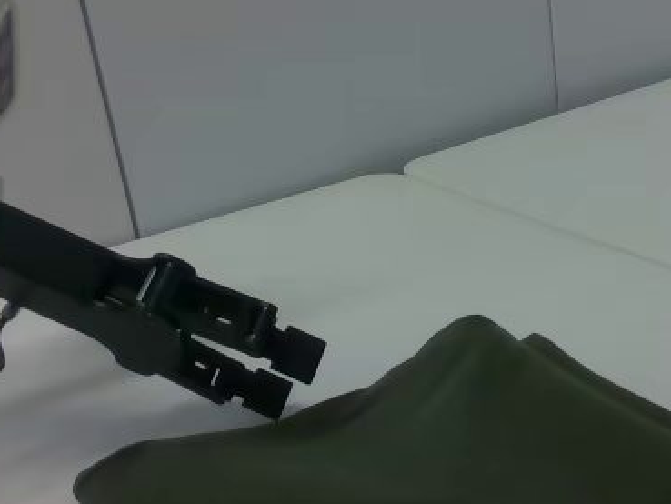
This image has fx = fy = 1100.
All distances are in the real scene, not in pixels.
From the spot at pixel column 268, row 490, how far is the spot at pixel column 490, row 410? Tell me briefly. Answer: Around 10.1 cm, point to point.
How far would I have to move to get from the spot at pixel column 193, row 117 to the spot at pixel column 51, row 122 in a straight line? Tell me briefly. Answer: That's roughly 10.1 cm.
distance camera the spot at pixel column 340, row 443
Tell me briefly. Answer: It's about 45.7 cm away.
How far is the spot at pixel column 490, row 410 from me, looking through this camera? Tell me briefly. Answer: About 46.8 cm from the camera.
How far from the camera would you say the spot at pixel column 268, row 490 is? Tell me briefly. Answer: 43.4 cm from the camera.
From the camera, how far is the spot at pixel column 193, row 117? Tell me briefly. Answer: 80.6 cm, roughly.
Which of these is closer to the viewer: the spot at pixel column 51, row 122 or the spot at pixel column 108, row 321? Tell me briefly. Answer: Should be the spot at pixel column 108, row 321.
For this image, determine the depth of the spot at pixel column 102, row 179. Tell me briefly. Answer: Maybe 78.6 cm.
